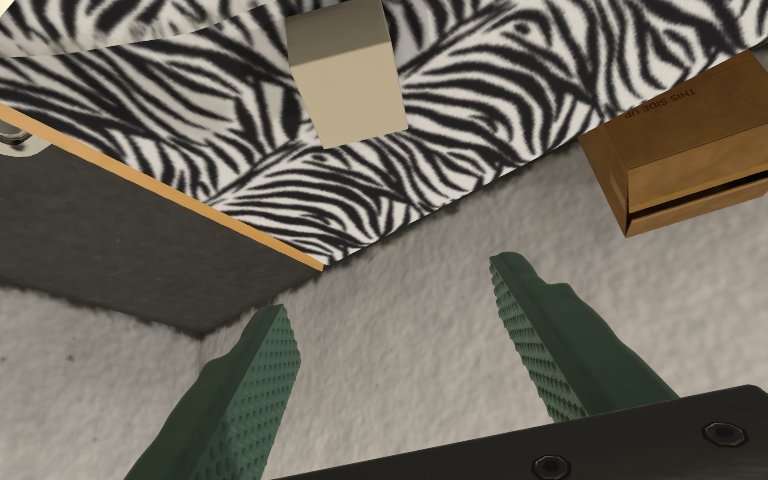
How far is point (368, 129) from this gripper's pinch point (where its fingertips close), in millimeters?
100

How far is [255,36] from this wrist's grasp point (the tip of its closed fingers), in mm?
142

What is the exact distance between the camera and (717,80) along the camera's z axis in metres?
1.007

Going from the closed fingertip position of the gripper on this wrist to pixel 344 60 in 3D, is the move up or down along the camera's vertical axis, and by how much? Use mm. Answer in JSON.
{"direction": "up", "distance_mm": 99}

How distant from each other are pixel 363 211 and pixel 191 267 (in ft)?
5.207

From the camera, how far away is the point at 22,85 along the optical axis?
237 mm

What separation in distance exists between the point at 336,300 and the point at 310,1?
1681mm

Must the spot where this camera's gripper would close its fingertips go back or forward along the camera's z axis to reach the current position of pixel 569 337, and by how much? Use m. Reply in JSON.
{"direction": "back", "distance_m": 0.072}

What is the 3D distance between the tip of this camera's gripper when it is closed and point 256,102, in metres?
0.144

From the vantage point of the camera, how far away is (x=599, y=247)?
1.382 metres

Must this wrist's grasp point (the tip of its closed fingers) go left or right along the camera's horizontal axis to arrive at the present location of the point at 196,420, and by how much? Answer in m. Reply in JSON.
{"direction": "left", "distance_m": 0.045}

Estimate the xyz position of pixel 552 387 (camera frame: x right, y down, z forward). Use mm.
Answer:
(37, 32, 112)

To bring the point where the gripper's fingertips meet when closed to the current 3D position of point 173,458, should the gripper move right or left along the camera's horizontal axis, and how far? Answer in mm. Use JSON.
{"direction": "left", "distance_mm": 45}

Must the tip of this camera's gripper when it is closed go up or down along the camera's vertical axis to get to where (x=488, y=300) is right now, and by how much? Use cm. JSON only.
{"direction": "down", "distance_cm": 15.3}

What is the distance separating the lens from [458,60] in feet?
0.863

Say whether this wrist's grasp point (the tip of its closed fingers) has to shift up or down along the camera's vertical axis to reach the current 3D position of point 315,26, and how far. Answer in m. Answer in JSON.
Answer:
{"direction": "up", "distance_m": 0.116}

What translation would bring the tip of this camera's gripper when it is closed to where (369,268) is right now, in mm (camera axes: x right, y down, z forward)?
(-55, 76, 1647)

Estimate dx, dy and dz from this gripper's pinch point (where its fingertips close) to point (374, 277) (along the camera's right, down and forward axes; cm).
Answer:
(-3.6, 10.6, 161.9)

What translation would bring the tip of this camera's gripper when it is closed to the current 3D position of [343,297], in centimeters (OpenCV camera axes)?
(-14.9, 18.2, 166.9)

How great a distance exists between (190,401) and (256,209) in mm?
226
